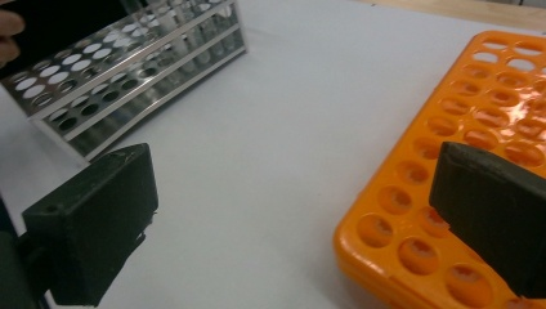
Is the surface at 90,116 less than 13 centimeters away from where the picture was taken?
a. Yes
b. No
b.
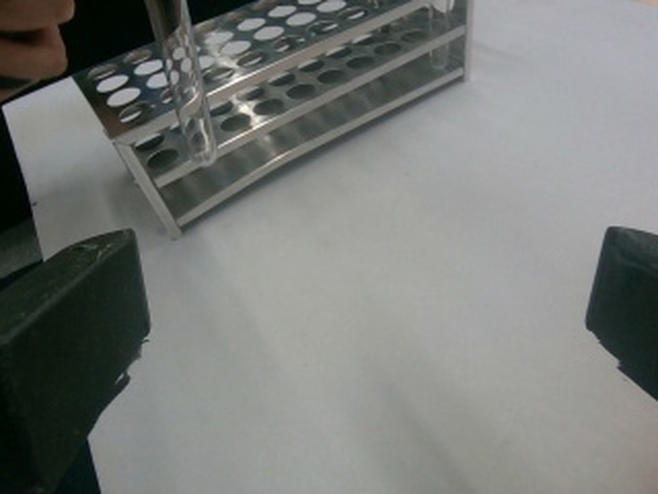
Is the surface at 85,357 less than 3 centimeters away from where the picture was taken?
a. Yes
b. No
b.
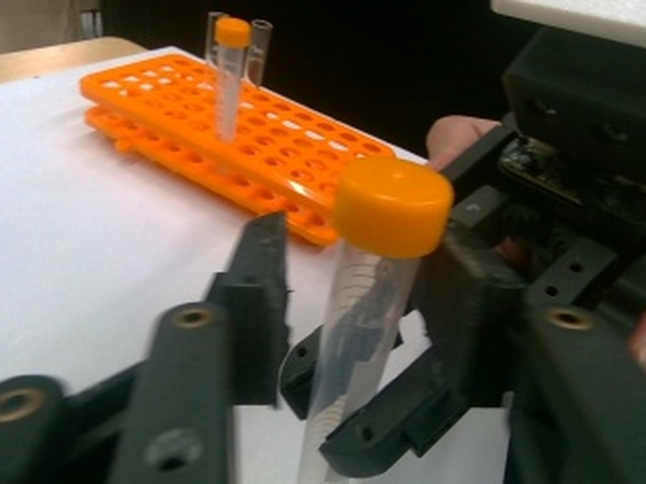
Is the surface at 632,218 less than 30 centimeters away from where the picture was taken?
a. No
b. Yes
b.
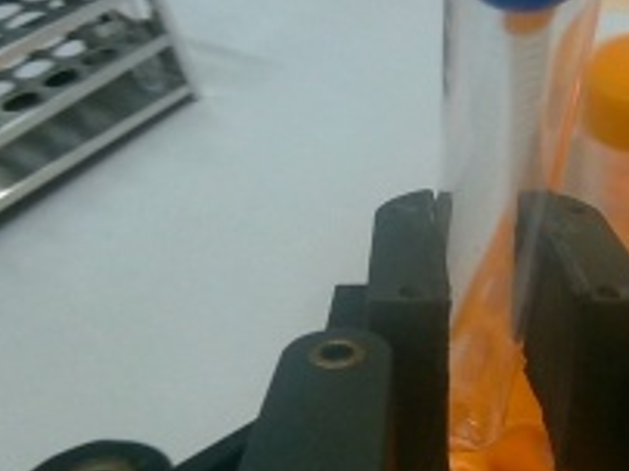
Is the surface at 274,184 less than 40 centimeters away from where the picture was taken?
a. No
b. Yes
b.
